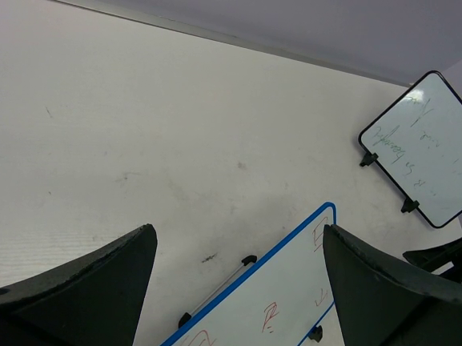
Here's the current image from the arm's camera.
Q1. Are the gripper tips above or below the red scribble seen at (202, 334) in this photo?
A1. above

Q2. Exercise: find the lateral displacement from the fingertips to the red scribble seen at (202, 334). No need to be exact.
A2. 4 cm left

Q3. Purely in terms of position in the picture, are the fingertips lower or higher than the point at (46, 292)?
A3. higher

